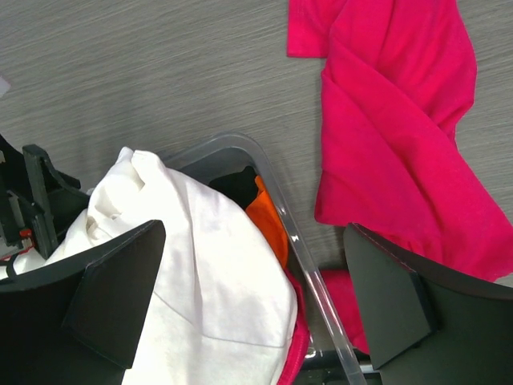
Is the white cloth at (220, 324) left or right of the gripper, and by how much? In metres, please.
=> 0.030 m to the left
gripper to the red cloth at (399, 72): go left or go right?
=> right
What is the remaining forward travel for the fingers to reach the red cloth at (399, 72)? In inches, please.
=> about 9.5 in
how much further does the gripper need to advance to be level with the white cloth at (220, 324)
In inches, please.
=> about 0.2 in
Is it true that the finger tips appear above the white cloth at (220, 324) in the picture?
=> yes
